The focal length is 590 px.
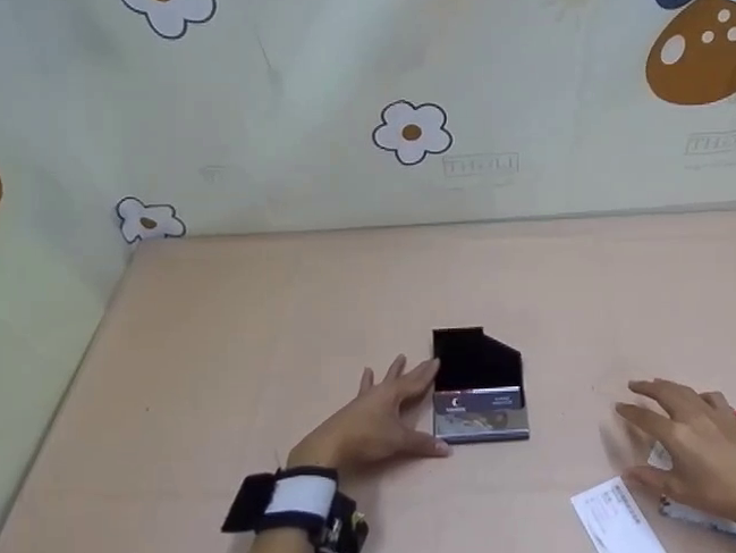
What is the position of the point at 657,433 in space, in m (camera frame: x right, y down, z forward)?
(0.239, 0.131, 0.453)

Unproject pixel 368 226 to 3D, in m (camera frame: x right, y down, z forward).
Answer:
(0.004, -0.067, 0.826)

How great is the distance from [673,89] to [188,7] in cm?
48.7

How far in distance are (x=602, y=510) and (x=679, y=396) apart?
0.129 m

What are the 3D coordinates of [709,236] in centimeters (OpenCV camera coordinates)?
(43.7, -5.3, 69.8)

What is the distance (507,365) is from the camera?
2.046ft

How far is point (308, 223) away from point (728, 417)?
0.569 metres

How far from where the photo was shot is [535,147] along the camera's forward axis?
0.683 metres

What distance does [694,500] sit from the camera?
0.418 meters

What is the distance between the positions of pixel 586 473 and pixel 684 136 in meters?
0.410

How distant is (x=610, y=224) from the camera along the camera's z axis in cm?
74.8

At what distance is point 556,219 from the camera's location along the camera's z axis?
30.63 inches

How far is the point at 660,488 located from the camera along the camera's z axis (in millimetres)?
449

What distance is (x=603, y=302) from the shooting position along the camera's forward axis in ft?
2.131

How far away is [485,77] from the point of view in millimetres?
617

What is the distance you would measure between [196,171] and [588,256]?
48.9cm

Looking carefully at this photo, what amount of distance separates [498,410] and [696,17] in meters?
0.437

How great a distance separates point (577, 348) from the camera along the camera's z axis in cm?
61.9
